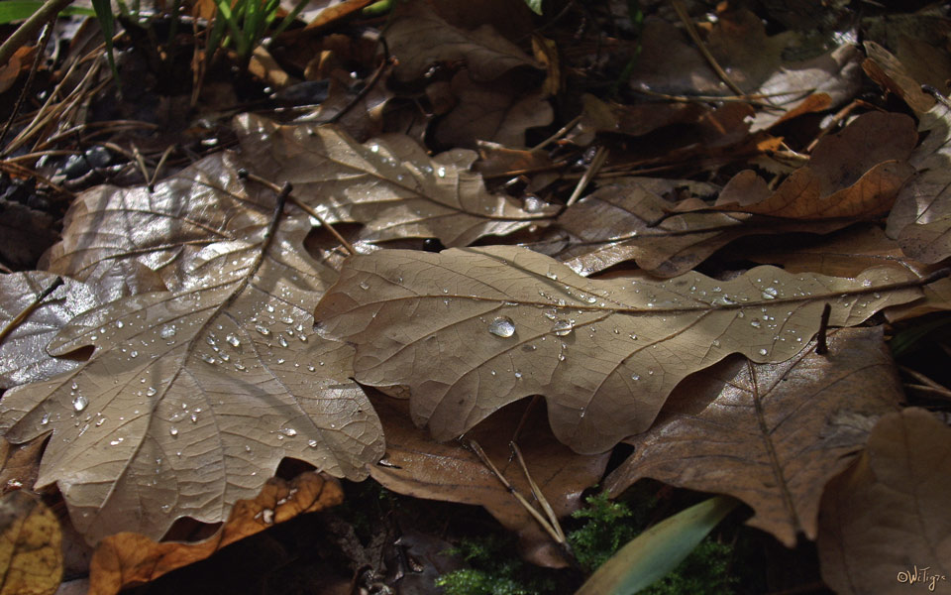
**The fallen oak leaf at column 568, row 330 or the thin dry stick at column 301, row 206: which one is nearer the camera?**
The fallen oak leaf.

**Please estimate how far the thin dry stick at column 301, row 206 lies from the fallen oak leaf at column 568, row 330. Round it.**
8 cm.

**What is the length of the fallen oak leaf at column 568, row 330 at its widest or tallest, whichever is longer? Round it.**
11 cm.

